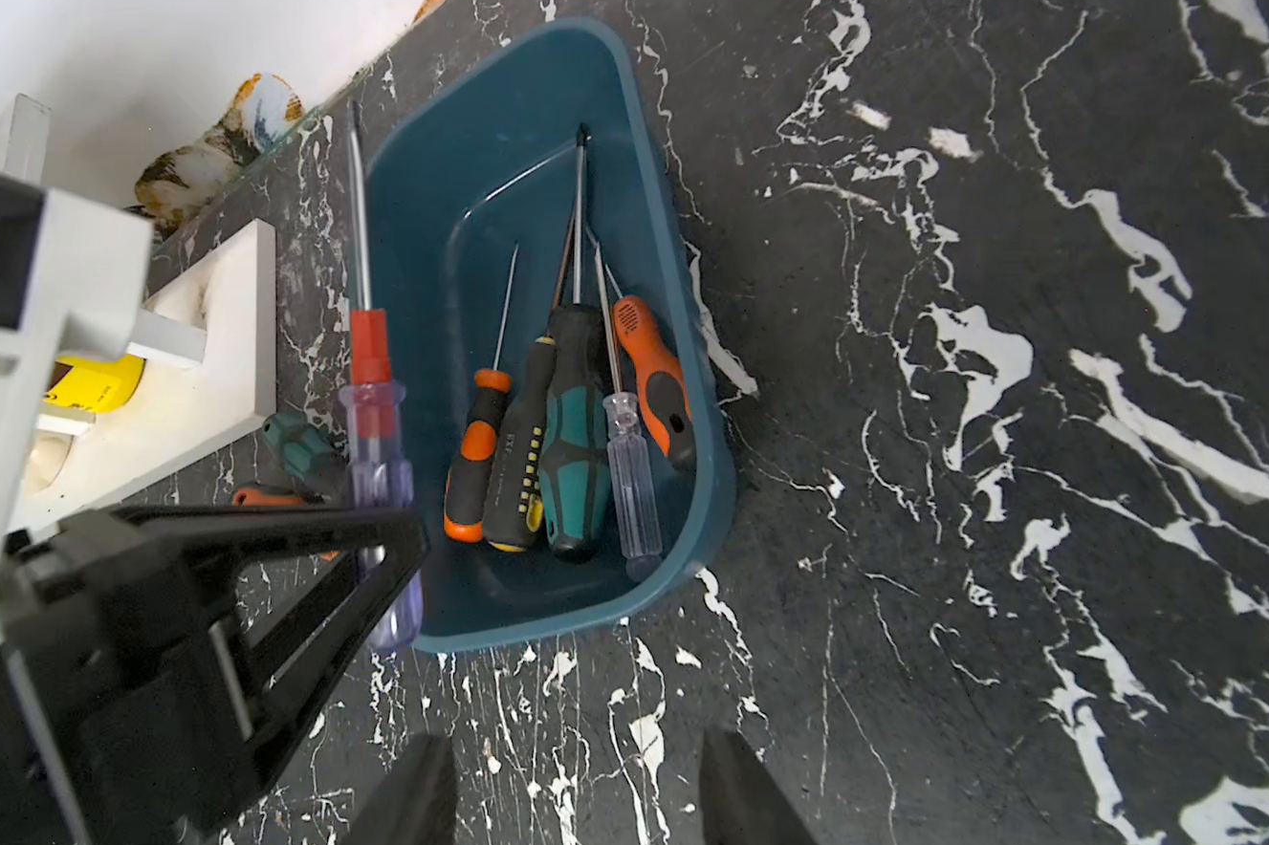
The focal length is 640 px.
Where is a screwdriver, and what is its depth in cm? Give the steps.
Position in the image: (468, 477)
Endpoints: (458, 540), (513, 248)
Size in pixels = sqrt((513 - 458)^2 + (540 - 248)^2) = 297 px
True size: about 15.3 cm
Depth = focal length * true size / size in pixels = 640 * 15.3 / 297 = 33.0 cm
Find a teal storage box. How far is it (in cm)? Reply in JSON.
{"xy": [557, 83], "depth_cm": 32.4}
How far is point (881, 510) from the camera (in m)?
0.239
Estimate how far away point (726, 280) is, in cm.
29.2
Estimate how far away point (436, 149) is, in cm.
34.3
